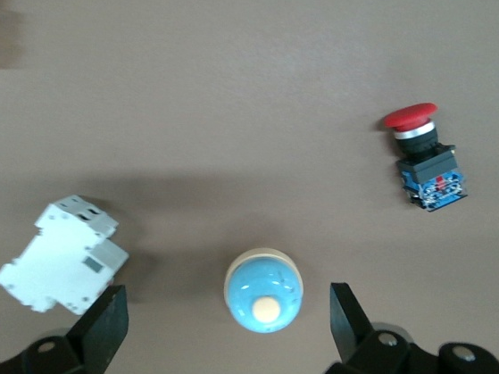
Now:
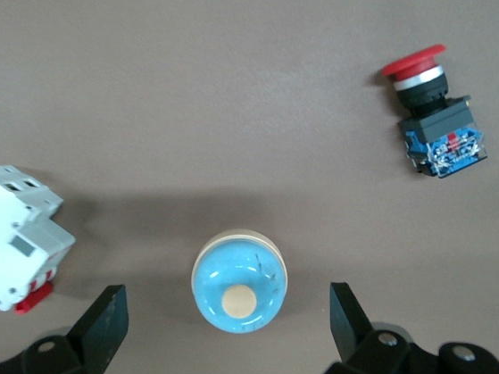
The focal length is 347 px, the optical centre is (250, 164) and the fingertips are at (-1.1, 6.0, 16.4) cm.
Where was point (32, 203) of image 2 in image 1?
[99, 230]
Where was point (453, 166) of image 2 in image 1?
[440, 202]
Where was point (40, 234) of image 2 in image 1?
[105, 254]
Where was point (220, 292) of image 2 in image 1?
[251, 301]
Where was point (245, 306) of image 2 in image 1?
[271, 313]
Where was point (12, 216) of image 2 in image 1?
[85, 241]
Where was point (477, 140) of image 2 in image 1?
[460, 181]
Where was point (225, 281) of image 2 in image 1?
[254, 293]
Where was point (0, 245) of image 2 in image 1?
[75, 263]
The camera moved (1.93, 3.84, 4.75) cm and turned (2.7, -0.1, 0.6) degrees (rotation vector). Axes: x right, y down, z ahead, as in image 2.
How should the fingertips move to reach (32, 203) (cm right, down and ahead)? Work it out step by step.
Same point in image 1: (99, 230)
Lens distortion: small
With the camera's turn undone = (99, 230) rotated by (-2.7, 0.1, -0.6) degrees = (99, 249)
Parallax in x = 99 − 32 = 67 px
Pixels from centre = 99 − 250 = -151 px
Depth = (focal length × move right − pixels from centre × move ahead) / parallax = (347 × 1.93 − (-151) × 4.75) / 67 = (669.71 − (-717.25)) / 67 = 1386.96 / 67 = 20.7 cm
Right of the camera ≈ -13.2 cm
Down from the camera ≈ 2.3 cm
Offset = (right, down, depth) − fingertips = (-13.2, 2.3, 20.7) − (-1.1, 6.0, 16.4) = (-12.1, -3.7, 4.3) cm
Would the fingertips close on that exact spot? no
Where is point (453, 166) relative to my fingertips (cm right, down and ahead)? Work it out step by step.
Same point in image 1: (440, 202)
Lens distortion: small
With the camera's turn undone = (440, 202) rotated by (-2.7, 0.1, -0.6) degrees = (442, 217)
Parallax in y = 217 − 166 = 51 px
Pixels from centre = 217 − 164 = 53 px
Depth = (focal length × move down − pixels from centre × move ahead) / parallax = (347 × 3.84 − 53 × 4.75) / 51 = (1332.48 − 251.75) / 51 = 1080.73 / 51 = 21.2 cm
Right of the camera ≈ 12.6 cm
Down from the camera ≈ 0.1 cm
Offset = (right, down, depth) − fingertips = (12.6, 0.1, 21.2) − (-1.1, 6.0, 16.4) = (13.7, -5.9, 4.8) cm
Would the fingertips close on that exact spot? no
